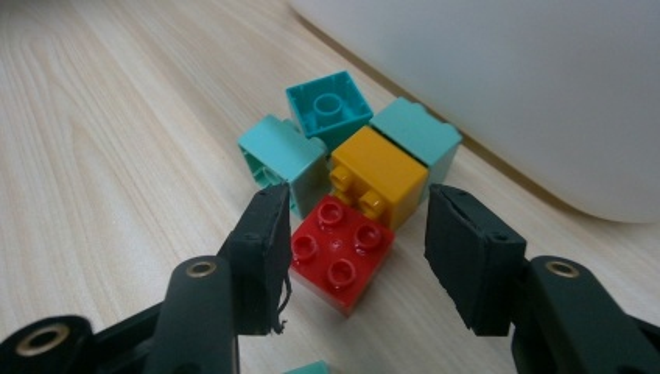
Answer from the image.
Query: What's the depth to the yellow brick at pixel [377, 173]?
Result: 12.2 cm
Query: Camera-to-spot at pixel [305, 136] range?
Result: 14.2 cm
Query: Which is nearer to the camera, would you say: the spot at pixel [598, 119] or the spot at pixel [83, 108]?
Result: the spot at pixel [598, 119]
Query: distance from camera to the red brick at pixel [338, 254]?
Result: 11.9 cm
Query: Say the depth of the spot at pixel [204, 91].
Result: 19.6 cm
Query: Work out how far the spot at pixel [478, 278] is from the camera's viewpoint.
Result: 7.0 cm
